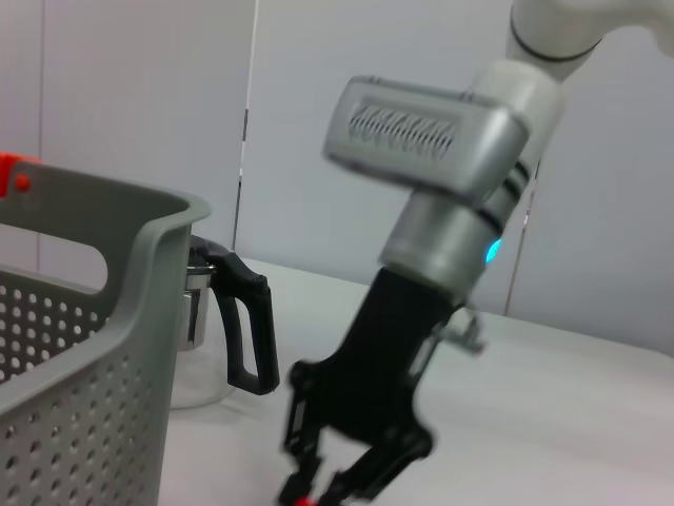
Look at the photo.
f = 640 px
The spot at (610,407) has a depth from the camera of 62 cm.
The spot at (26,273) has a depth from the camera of 36 cm.
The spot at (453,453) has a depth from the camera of 50 cm.
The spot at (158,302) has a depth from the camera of 26 cm.
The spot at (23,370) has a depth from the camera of 36 cm.
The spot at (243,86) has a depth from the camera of 84 cm.
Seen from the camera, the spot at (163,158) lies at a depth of 70 cm.
